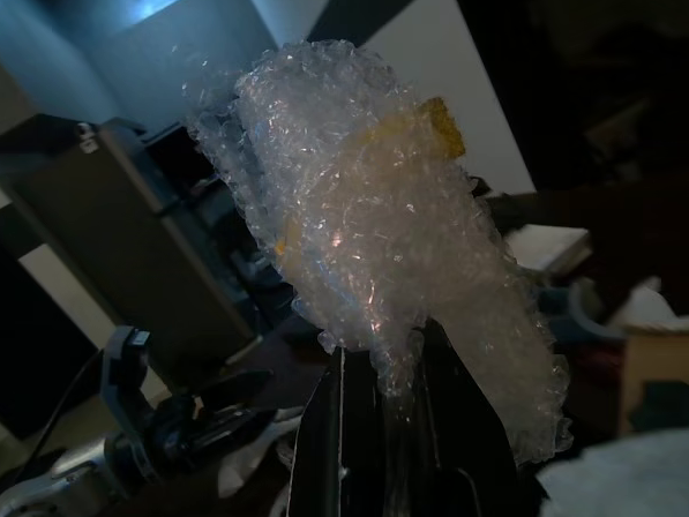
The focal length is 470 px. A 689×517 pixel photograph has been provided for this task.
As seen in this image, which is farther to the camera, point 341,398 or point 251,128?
point 251,128

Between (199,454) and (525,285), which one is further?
(199,454)

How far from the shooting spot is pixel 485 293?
11.0 centimetres

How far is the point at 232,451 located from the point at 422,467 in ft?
1.097

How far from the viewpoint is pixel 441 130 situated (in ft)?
0.380

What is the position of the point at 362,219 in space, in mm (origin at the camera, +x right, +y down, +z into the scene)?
(4, -8, 98)

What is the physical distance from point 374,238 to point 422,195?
18 millimetres

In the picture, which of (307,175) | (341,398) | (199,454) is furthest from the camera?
(199,454)

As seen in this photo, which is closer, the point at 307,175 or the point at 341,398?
the point at 341,398

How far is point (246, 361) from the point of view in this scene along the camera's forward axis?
617mm

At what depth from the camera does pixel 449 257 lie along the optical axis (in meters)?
0.103

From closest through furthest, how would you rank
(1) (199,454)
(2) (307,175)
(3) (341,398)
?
1. (3) (341,398)
2. (2) (307,175)
3. (1) (199,454)

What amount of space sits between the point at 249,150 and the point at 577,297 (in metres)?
0.302

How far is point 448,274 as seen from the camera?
10.3cm

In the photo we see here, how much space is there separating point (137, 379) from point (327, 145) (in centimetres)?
35.0

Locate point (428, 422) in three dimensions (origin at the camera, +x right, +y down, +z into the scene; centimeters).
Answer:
(1.3, 2.5, 7.1)

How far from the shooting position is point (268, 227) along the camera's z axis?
0.114 m

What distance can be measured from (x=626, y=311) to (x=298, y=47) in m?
0.310

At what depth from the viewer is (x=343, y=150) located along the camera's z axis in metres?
0.105

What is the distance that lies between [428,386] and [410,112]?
0.067 meters

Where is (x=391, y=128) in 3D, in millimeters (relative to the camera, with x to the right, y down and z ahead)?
(11, -30, 108)

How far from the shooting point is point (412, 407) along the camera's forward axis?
0.079m

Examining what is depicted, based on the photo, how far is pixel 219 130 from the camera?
0.127m
